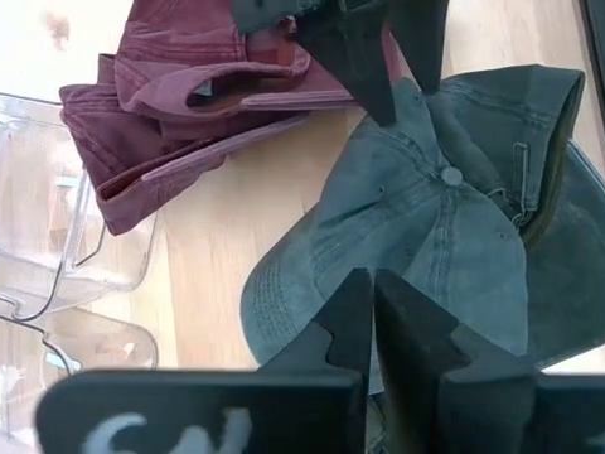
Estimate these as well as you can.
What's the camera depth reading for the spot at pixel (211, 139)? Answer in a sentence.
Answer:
Its depth is about 30.7 cm.
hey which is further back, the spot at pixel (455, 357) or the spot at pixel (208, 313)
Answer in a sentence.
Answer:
I think the spot at pixel (208, 313).
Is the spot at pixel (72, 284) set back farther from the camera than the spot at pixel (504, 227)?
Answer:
Yes.
